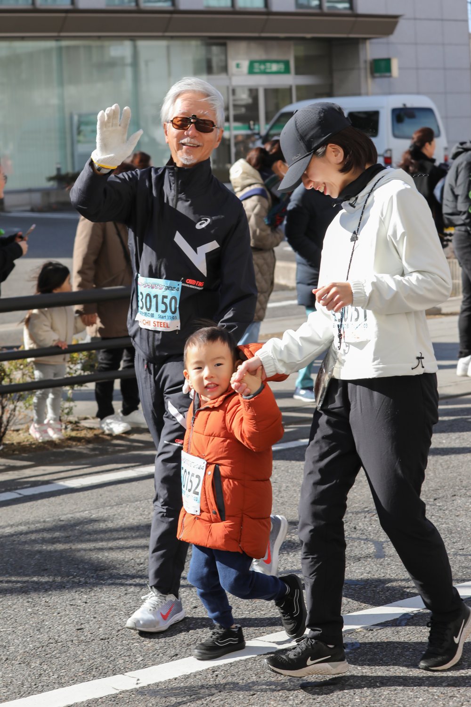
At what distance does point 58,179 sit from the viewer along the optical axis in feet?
185

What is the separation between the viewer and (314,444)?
20.8 feet

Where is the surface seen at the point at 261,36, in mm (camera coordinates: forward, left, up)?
(58823, -811, 9995)

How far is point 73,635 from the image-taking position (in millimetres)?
7203

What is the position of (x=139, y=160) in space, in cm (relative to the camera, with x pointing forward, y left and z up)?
(1586, 82, 164)

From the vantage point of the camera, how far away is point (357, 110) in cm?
4244

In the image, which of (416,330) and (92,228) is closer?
(416,330)

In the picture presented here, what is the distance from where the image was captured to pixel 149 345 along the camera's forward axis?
24.3 ft

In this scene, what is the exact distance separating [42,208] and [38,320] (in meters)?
41.4

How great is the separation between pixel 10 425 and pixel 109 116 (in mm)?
7649

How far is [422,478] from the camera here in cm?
610

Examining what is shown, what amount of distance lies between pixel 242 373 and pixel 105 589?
241 cm

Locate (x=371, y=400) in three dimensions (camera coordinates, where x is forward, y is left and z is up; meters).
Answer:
(6.02, -0.44, -0.15)

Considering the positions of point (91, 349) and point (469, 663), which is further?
point (91, 349)

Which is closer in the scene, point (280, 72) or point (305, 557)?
point (305, 557)

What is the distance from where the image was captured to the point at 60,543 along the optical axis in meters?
9.38

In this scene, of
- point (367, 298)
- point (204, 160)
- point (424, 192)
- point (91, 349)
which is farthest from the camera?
point (424, 192)

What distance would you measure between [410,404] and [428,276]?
1.43ft

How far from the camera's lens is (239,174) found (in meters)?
14.9

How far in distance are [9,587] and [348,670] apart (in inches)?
93.4

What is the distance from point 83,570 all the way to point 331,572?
102 inches

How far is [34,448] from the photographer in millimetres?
13173

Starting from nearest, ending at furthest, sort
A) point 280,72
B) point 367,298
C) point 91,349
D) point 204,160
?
point 367,298 → point 204,160 → point 91,349 → point 280,72
